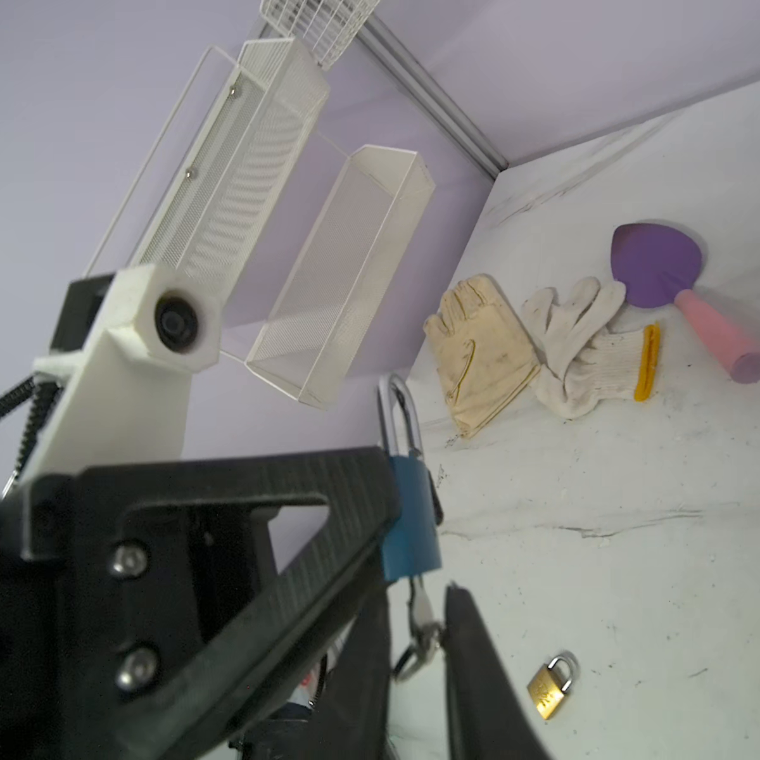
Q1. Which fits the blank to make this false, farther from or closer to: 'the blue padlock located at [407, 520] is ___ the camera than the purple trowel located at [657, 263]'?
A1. farther from

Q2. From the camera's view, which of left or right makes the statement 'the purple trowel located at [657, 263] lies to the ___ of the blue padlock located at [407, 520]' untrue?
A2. left

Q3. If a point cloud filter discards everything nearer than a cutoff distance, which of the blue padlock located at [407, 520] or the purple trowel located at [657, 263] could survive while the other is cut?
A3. the purple trowel

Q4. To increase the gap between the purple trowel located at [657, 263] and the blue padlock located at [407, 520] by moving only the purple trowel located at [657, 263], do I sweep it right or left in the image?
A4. right

